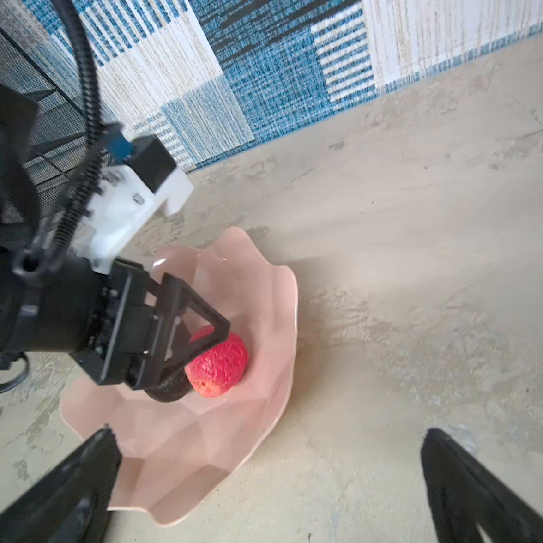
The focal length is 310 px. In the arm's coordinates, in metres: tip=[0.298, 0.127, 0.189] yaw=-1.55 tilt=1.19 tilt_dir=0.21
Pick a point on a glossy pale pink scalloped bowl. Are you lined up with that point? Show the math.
Glossy pale pink scalloped bowl: pixel (187, 441)
Going straight down, the gripper lands at: (371, 502)
Error right in the image: about -0.151 m
Error up in the image: about 0.047 m
Image right, in the arm's axes = (cos(yaw), sin(yaw)) = (cos(-1.55), sin(-1.55)) = (0.021, -1.000)
Image up, in the arm's axes = (-sin(yaw), cos(yaw)) = (1.000, 0.021)
Move = error right * image right + error up * image up = -0.151 * (0.021, -1.000) + 0.047 * (1.000, 0.021) = (0.044, 0.152) m
Target = tip + move = (0.298, 0.127) + (0.044, 0.152) = (0.342, 0.279) m
Distance to move = sqrt(0.044^2 + 0.152^2) = 0.158 m
Lined up (within 0.02 m)? 0.158 >= 0.02, so no
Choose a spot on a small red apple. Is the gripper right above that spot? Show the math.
Small red apple: pixel (214, 370)
Going straight down, the gripper lands at: (371, 502)
Error right in the image: about -0.101 m
Error up in the image: about 0.086 m
Image right, in the arm's axes = (cos(yaw), sin(yaw)) = (cos(-1.55), sin(-1.55)) = (0.021, -1.000)
Image up, in the arm's axes = (-sin(yaw), cos(yaw)) = (1.000, 0.021)
Move = error right * image right + error up * image up = -0.101 * (0.021, -1.000) + 0.086 * (1.000, 0.021) = (0.084, 0.103) m
Target = tip + move = (0.298, 0.127) + (0.084, 0.103) = (0.382, 0.230) m
Distance to move = sqrt(0.084^2 + 0.103^2) = 0.133 m
Lined up (within 0.02 m)? 0.133 >= 0.02, so no
